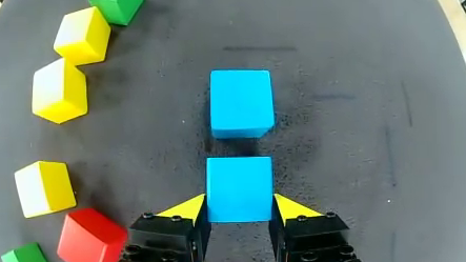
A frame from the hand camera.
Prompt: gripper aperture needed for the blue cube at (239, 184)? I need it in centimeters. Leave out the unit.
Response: 3.0

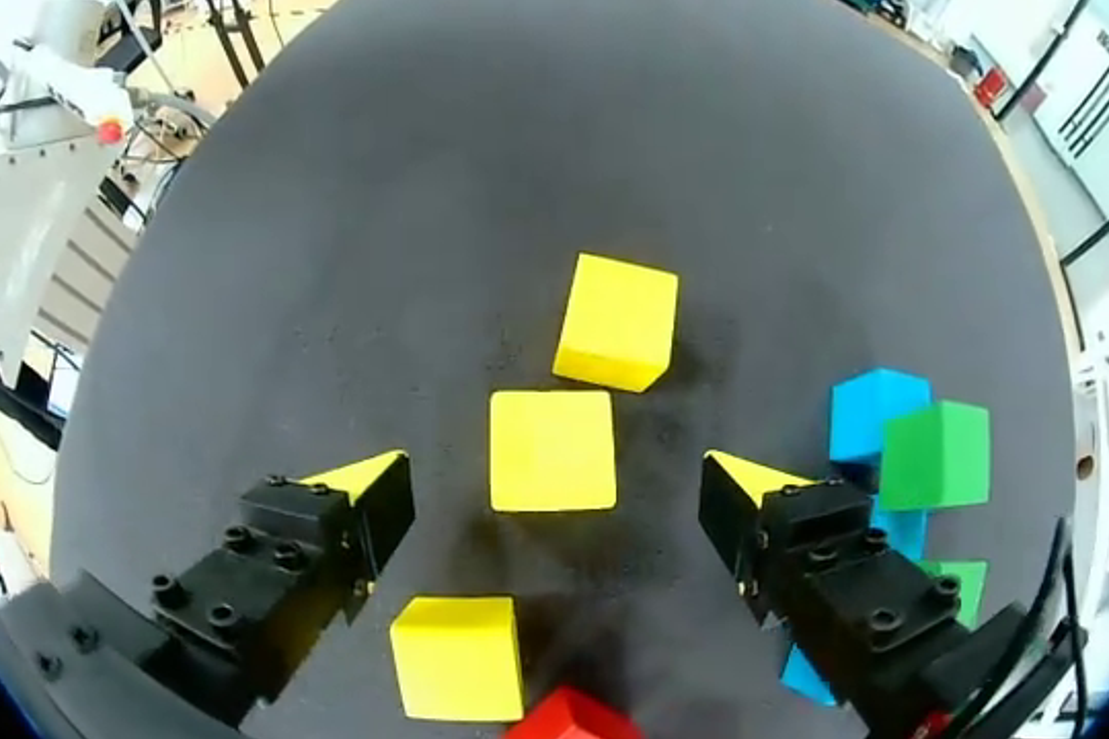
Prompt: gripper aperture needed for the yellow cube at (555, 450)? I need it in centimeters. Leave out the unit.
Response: 3.0

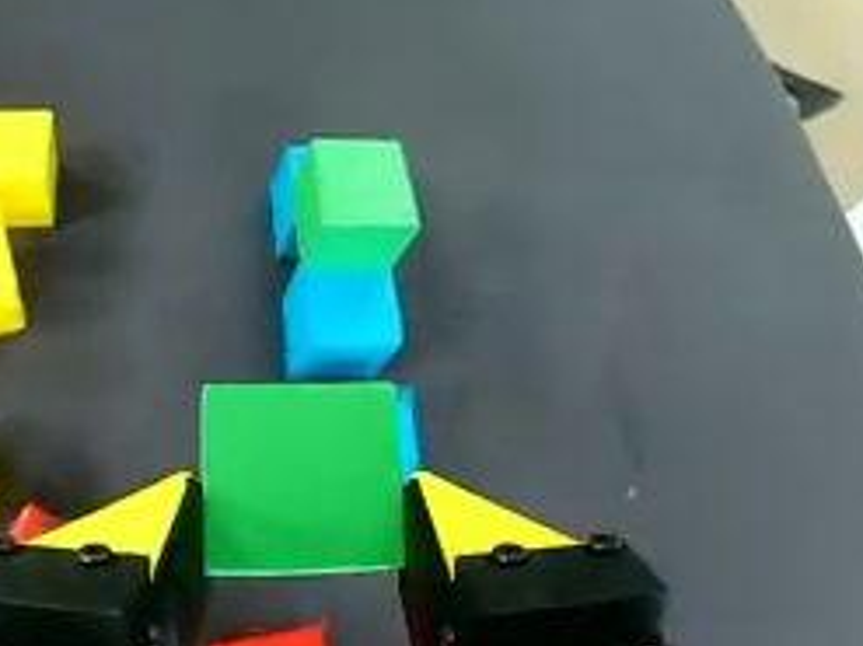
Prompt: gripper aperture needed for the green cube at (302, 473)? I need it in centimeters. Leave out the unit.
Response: 3.3

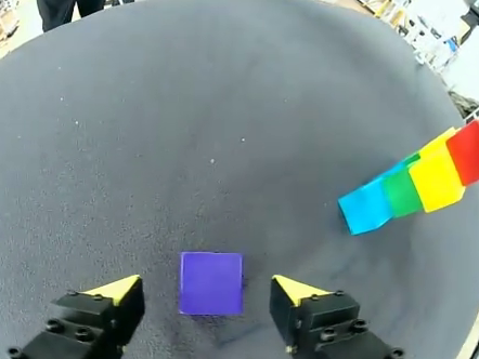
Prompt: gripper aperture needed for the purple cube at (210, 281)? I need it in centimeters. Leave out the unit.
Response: 2.9

